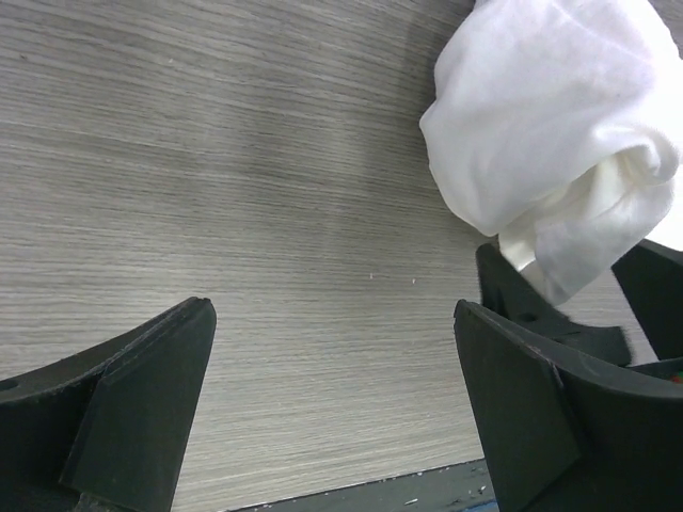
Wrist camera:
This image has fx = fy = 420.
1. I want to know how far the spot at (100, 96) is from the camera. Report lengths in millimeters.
180 millimeters
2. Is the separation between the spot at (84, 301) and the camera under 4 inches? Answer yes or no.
No
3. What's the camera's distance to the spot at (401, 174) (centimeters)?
25.6 centimeters
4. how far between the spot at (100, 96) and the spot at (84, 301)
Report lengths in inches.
3.8 inches
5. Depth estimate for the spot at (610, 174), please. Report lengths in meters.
0.163 meters
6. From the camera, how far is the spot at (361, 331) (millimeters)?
281 millimeters
